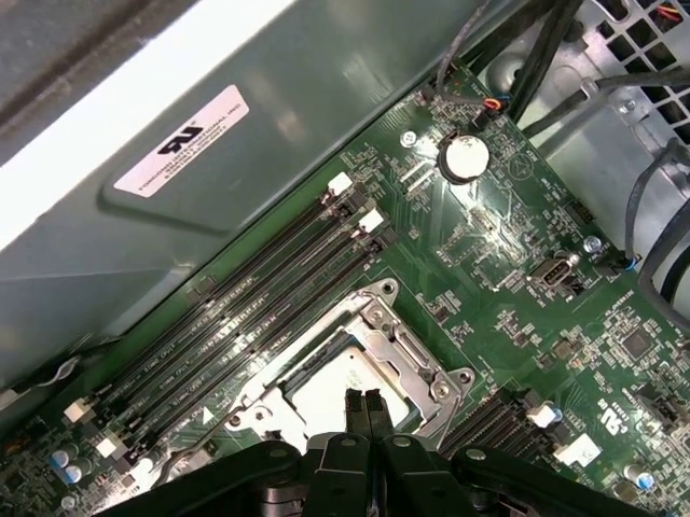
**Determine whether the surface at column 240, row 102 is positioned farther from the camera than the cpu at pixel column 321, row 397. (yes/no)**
no

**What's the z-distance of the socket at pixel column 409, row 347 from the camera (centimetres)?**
approx. 19.6 centimetres

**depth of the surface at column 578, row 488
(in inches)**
approx. 3.5 inches

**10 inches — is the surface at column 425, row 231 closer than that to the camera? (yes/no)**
yes

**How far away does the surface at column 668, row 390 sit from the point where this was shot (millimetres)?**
approx. 209 millimetres

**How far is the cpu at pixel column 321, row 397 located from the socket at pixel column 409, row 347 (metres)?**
approx. 0.046 metres

